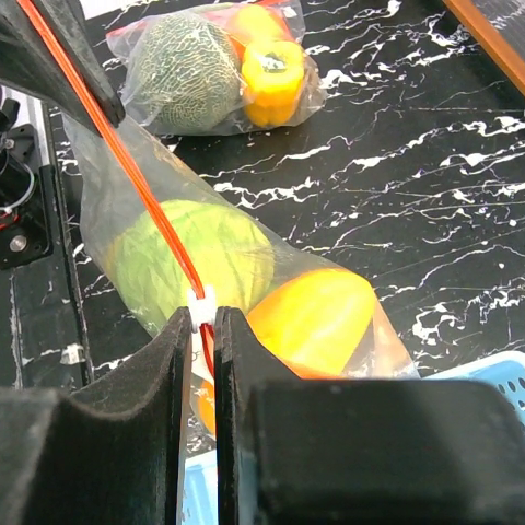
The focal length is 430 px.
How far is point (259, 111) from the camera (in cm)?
46.2
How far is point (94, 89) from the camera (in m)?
0.140
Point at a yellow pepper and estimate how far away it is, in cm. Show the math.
Location: (272, 62)
Edge pixels: (245, 83), (302, 83)
Size in pixels = 302 - 245 = 57 px
True size ≈ 5.8 cm
Depth = focal length · true size / size in pixels = 430 · 5.8 / 57 = 43.8 cm
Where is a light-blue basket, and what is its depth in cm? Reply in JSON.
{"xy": [518, 376], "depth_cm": 30.5}
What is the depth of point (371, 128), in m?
0.486
